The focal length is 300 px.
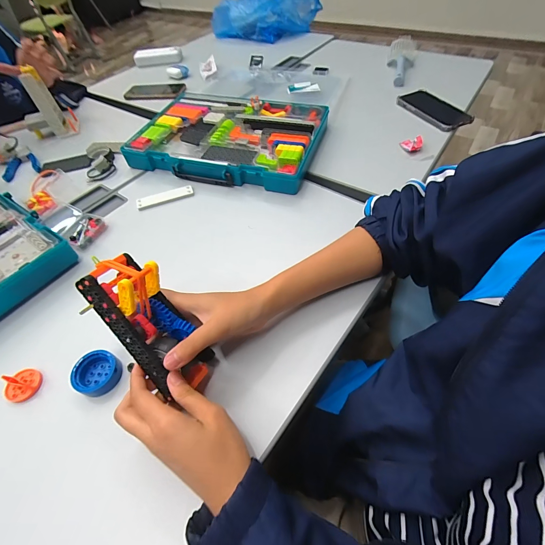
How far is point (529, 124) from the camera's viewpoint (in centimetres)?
163.4

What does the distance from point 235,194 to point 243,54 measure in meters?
0.714

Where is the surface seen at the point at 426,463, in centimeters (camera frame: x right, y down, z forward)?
(15.7, 19.6, 30.7)

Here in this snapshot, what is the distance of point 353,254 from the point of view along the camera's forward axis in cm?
37.0

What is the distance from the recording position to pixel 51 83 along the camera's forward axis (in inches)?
28.06

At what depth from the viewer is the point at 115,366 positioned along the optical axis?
13.97 inches

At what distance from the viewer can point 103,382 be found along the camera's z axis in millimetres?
345

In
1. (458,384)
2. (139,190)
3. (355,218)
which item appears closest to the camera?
(458,384)

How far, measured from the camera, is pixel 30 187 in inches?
22.68

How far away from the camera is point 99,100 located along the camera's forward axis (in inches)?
32.75

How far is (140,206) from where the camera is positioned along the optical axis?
527 millimetres

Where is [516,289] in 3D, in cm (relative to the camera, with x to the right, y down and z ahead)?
(14.1, 1.0, 17.4)

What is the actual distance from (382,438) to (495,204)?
10.54 inches

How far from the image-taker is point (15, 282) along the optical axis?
0.407 meters

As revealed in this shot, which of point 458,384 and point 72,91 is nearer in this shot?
point 458,384

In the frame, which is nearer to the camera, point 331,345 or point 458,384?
point 458,384

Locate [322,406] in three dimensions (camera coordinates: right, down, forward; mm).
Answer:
(71, 191, 427)

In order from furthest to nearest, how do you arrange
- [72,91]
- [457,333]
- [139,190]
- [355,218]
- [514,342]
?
[72,91] → [139,190] → [355,218] → [457,333] → [514,342]

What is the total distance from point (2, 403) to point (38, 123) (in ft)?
2.099

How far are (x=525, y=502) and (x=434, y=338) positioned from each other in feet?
0.415

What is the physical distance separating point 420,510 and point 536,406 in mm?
194

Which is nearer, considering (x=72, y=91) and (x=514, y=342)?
(x=514, y=342)
